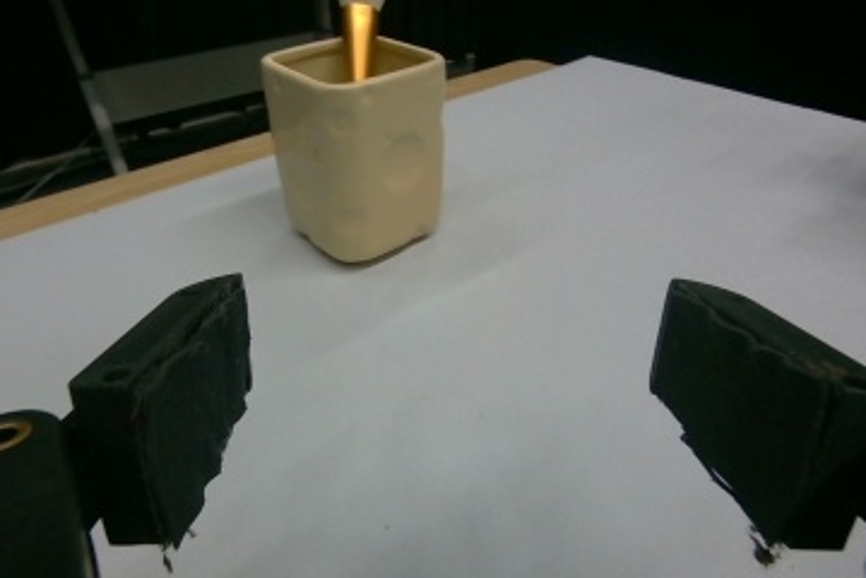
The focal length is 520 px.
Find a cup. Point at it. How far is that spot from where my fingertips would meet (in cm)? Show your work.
Where the fingertips would meet: pixel (448, 324), depth ≈ 11.4 cm
Cup: pixel (357, 131), depth ≈ 26.3 cm
Forward = object depth - fingertip depth = 26.3 - 11.4 = 14.9 cm
Right of the fingertips ≈ -3.3 cm
Down from the fingertips ≈ -8.7 cm
Total distance = √(forward² + right² + down²) = √(14.9² + (-3.3)² + (-8.7)²) = 17.6 cm
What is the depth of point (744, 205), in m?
0.377
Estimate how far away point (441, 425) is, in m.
0.231
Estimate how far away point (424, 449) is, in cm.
22.1
